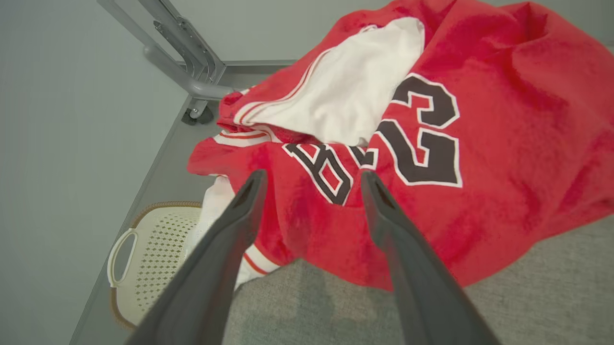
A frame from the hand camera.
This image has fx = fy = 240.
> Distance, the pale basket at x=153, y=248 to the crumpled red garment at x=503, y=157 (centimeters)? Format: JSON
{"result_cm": 63.2}
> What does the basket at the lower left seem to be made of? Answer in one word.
Plastic
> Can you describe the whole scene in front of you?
A large crumpled red garment with black and white lettering is spread over a grey surface, with white cloth with red stripes on and beside it. A pale perforated basket sits at the lower left, and a grey metal frame with a caster is at the upper left. Two dark gripper fingers reach in from the bottom of the view.
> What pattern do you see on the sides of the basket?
The basket is covered in rows of small holes.
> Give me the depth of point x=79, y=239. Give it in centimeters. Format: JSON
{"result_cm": 49.6}
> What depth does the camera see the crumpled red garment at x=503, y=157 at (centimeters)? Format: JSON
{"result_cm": 13.5}
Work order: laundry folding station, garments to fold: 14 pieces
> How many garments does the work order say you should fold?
14 pieces
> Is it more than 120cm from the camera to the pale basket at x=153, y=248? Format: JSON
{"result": false}
